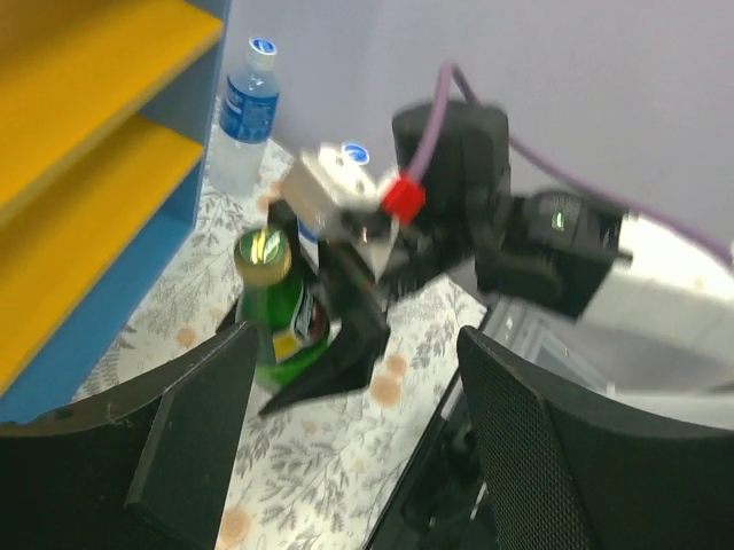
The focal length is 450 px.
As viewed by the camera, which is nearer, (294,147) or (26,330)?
(26,330)

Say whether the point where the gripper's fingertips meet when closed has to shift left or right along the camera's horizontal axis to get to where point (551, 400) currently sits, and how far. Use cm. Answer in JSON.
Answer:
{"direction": "right", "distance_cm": 3.7}

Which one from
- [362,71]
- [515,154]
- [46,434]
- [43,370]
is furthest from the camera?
[362,71]

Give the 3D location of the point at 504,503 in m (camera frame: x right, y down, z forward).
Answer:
(0.033, 0.051, 0.101)

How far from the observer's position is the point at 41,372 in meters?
0.41

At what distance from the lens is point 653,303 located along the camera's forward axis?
269 mm

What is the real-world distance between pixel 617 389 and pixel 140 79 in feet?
2.52

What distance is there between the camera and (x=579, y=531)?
0.07 meters

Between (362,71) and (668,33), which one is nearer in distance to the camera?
(668,33)

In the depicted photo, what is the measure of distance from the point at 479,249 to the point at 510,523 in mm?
210

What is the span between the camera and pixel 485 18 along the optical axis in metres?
0.51

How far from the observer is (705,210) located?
51.0cm

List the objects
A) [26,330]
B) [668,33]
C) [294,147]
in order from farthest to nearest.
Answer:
[294,147], [668,33], [26,330]

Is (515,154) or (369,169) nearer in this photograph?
(515,154)

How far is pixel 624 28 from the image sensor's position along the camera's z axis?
451mm

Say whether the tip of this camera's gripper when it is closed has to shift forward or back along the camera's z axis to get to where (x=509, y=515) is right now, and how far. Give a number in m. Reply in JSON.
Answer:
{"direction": "back", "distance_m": 0.052}

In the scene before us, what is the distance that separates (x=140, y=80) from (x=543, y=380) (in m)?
0.30

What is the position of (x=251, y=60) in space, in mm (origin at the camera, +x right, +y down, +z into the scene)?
(-115, -238, 485)

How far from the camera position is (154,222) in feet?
1.77

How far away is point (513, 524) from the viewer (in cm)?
9.5

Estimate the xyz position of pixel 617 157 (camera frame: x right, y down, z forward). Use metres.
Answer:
(0.305, -0.143, 0.523)

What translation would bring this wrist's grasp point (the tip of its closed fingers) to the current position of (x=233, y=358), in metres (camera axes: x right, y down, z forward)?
(-0.033, 0.004, -0.024)

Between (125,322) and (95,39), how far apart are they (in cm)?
28.0

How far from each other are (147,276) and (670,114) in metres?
0.59

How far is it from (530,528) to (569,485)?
2.3 centimetres

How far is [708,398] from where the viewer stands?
34.8 centimetres

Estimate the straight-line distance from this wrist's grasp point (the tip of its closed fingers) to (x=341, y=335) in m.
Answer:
0.12
